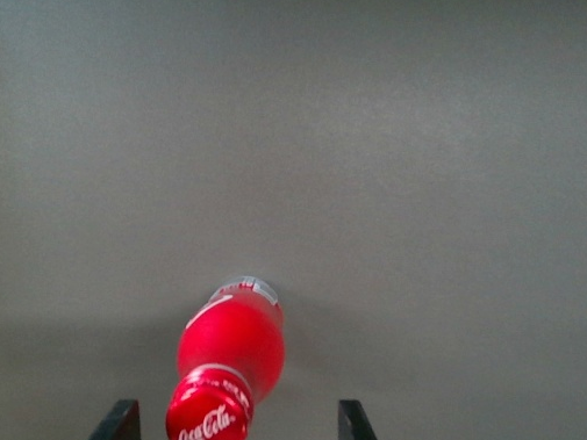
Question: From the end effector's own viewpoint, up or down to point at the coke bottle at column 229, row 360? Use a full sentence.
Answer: Aiming the end effector at the coke bottle at column 229, row 360 requires, in the camera image, a move up.

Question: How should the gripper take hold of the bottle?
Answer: Close the jaws gently around its sides so that it isn't crushed or knocked over.

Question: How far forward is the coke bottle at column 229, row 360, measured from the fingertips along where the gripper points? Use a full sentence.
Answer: Along the tool axis, the coke bottle at column 229, row 360 sits beyond the tool tip by 1 cm.

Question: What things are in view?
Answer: A Coca-Cola bottle, a plain surface and two gripper fingertips

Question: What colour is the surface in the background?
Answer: The surface is a plain grey.

